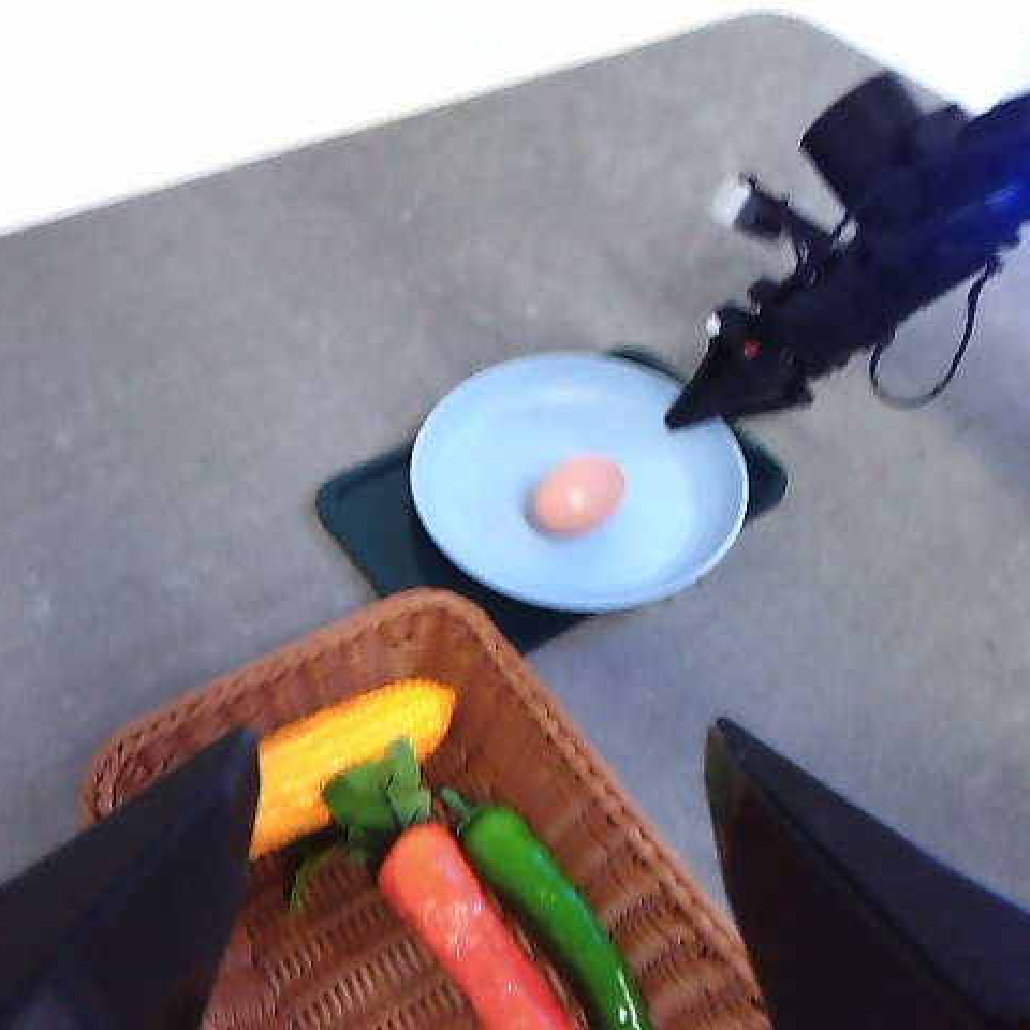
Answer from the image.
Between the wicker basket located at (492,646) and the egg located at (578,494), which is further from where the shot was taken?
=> egg
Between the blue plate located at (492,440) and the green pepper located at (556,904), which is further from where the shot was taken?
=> blue plate
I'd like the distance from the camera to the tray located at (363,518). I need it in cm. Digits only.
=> 60.0
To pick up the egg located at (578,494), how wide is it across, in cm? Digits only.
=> 6.4
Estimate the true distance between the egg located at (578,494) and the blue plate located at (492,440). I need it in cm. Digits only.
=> 8.4
